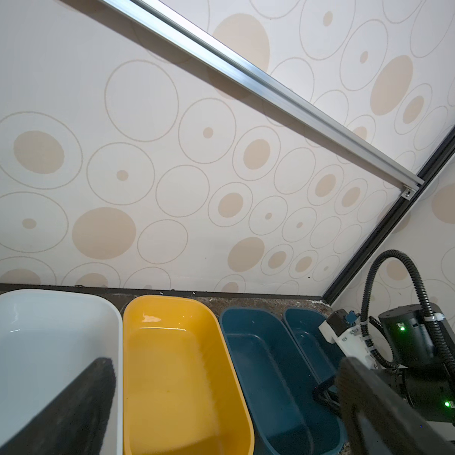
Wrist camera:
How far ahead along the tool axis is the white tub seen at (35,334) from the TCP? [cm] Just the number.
19.5
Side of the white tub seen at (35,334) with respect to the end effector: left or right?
left
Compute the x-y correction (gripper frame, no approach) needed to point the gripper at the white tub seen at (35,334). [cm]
left 26.6; down 20.0
